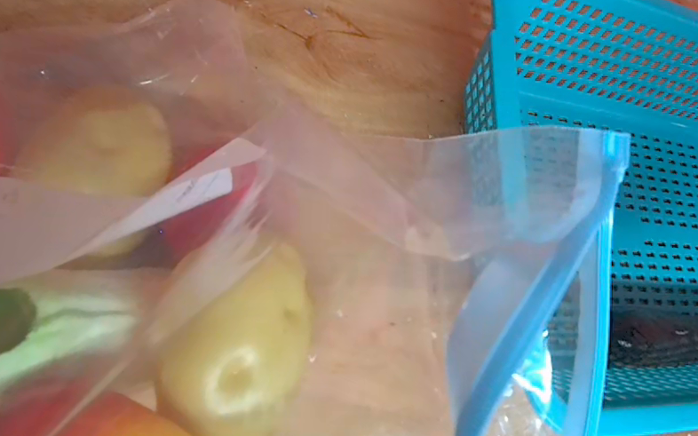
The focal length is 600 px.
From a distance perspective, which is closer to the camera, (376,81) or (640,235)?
(376,81)

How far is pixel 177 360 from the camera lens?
24.7 centimetres

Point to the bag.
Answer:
(329, 190)

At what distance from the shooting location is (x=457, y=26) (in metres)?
0.449

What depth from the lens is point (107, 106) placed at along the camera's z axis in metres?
0.295

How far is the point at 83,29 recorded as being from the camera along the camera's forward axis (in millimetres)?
353

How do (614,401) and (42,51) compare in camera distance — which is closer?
(614,401)

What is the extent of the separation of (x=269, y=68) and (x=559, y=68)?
217 millimetres

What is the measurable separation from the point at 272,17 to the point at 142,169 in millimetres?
158

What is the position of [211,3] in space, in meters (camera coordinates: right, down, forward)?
(-0.082, -0.127, 0.383)

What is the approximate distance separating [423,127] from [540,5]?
0.367 ft

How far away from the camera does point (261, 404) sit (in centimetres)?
25.1

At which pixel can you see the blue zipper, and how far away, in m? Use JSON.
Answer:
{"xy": [522, 337], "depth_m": 0.104}

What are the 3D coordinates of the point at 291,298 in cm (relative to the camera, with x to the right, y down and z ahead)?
(-2.1, 3.0, 26.5)

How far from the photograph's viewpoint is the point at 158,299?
26.1cm

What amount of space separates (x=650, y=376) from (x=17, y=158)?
0.382 meters

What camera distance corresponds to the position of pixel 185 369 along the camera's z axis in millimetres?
245

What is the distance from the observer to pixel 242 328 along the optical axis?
0.250 metres

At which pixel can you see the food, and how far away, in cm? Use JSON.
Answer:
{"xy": [237, 357], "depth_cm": 24.7}
